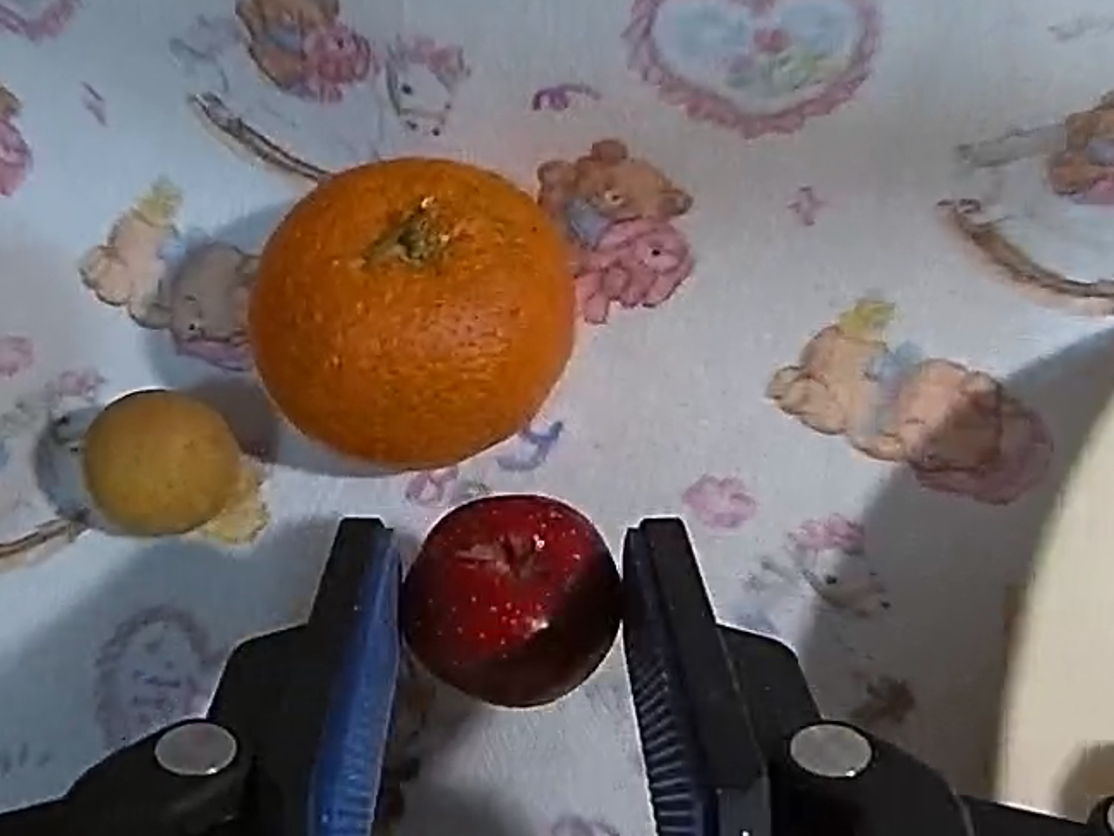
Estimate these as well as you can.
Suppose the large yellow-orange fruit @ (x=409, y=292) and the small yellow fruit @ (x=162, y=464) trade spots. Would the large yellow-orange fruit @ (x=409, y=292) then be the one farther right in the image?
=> no
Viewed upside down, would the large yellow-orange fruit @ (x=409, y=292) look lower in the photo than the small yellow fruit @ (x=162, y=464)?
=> yes
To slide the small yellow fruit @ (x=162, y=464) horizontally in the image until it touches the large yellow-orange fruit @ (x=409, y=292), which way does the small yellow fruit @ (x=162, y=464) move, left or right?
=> right
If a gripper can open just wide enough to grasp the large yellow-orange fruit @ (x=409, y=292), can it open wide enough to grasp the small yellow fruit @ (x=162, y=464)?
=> yes
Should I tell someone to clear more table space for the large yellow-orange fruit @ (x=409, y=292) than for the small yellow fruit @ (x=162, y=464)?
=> yes
